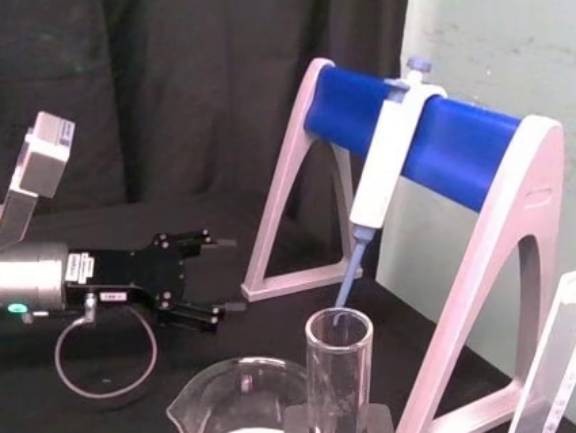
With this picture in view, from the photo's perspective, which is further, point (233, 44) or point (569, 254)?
point (233, 44)

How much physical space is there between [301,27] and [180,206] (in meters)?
0.35

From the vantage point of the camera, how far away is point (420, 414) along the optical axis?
40.4 cm

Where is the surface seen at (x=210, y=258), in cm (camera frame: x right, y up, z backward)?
(-10.5, -5.8, -72.5)

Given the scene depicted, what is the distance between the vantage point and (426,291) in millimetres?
1042

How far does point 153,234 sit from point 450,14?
1.922 ft

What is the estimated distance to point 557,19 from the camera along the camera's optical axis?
728mm

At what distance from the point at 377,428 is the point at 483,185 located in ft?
0.91

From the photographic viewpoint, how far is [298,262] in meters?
0.74

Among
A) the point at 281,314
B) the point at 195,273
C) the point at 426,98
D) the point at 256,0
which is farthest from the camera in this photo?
the point at 256,0

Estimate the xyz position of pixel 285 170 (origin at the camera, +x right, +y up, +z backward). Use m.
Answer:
(-0.003, 0.050, -0.589)

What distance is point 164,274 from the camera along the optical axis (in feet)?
1.50

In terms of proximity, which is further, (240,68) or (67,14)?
(240,68)

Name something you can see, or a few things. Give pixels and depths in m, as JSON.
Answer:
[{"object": "tube", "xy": [334, 403], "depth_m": 0.133}]

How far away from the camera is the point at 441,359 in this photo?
0.39 m

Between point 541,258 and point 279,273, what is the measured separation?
1.221 ft

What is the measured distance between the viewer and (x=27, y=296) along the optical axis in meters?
0.42

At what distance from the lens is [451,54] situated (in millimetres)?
893
